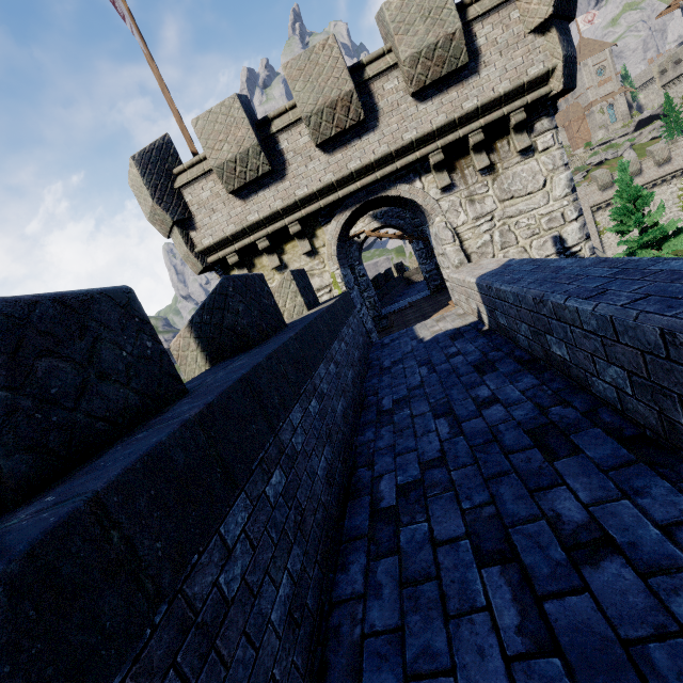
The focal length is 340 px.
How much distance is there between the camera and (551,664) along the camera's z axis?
5.27 ft

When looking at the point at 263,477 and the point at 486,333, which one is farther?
the point at 486,333

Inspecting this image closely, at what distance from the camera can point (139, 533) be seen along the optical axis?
1358mm

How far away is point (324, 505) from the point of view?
9.92 ft

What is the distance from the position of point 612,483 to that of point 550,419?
100cm

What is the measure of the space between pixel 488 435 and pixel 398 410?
163cm

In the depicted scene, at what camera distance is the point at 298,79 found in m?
7.86

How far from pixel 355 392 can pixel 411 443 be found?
1.96 metres

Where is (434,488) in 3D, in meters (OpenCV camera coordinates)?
(0.85, 1.33, 3.09)

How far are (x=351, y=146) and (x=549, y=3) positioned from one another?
4.80m

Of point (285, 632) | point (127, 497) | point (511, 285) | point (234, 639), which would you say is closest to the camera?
point (127, 497)

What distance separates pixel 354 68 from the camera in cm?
815

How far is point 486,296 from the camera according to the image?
5.94 m

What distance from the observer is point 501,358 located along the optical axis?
202 inches

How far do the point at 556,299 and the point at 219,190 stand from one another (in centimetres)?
874

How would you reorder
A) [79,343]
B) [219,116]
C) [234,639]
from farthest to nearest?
[219,116] > [79,343] > [234,639]

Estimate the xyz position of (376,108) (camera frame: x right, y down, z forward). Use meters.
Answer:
(0.84, -5.64, 8.26)

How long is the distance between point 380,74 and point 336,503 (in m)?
9.27

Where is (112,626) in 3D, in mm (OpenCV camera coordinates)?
(-770, 961, 1149)

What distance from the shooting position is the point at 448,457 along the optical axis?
342 cm

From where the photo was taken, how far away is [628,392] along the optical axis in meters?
2.69

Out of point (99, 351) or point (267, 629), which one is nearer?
point (267, 629)

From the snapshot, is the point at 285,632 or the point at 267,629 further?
the point at 285,632
